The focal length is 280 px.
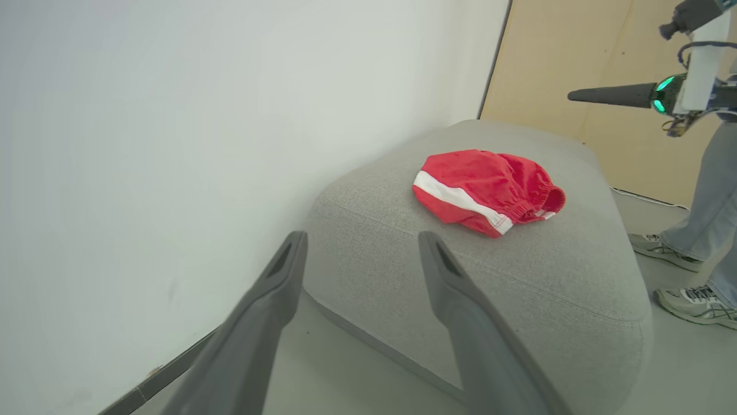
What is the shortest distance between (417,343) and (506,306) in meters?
0.157

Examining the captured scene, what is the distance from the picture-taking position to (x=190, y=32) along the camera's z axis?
340 mm

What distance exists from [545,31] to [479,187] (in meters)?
1.411

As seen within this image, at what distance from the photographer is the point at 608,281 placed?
34.8cm

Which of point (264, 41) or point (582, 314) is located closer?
point (582, 314)

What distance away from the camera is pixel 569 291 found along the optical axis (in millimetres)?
345

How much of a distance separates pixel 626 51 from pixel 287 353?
1.792 m

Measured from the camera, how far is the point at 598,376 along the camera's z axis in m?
0.323

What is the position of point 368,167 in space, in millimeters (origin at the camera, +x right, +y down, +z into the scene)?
(2, -67, 597)

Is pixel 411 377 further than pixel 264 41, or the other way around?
pixel 411 377

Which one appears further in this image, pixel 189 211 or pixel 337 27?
pixel 337 27

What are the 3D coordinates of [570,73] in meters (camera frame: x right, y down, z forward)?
(1.007, -0.623, 1.362)

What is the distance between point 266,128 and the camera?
1.604ft

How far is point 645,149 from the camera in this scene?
1.339m

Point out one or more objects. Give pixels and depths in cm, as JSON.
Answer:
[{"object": "tan panel", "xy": [576, 46], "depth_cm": 130.7}, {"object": "seat", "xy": [519, 277], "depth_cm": 36.4}, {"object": "shorts", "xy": [490, 189], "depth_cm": 41.3}]

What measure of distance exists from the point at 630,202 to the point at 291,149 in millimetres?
1714

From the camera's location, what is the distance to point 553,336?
0.339m

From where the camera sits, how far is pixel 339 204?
490 mm
